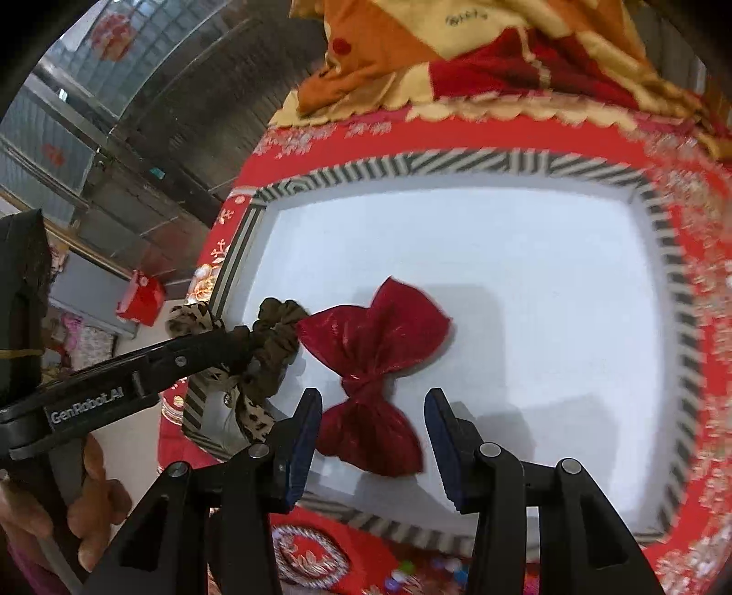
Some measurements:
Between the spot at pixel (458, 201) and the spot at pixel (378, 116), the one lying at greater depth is the spot at pixel (378, 116).
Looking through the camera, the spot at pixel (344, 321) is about 15.7 centimetres away.
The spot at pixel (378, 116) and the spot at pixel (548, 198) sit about 21.8 centimetres from each other.
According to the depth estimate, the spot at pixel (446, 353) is 15.7 centimetres from the camera.
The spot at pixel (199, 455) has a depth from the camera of 20.6 centimetres.
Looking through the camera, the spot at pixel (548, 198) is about 15.8 centimetres away.
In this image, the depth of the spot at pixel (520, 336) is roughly 14.3 centimetres.
